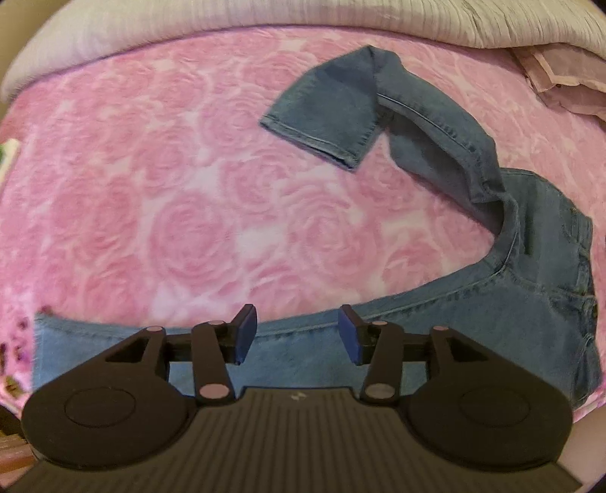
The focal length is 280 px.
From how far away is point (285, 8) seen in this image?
0.419m

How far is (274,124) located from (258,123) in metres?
0.026

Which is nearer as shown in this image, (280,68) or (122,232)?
(122,232)

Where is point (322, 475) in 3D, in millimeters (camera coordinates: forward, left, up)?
(39, -4, -41)

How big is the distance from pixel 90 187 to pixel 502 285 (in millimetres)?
626

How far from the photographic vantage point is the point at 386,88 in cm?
33.5

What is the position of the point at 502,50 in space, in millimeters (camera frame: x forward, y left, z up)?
(482, -558, 544)

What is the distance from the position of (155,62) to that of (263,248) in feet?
1.582

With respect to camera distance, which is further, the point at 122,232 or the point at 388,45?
the point at 388,45

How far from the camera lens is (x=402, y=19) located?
1.369 feet

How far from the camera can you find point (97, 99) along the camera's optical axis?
42.7cm

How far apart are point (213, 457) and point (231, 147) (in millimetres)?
394

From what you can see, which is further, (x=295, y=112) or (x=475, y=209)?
(x=295, y=112)

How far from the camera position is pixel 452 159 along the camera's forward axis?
0.314 meters

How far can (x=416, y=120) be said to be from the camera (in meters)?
0.318

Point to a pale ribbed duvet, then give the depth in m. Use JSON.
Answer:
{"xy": [264, 14], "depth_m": 0.433}

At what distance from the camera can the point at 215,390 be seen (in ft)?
0.208

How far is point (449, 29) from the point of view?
41.2 cm
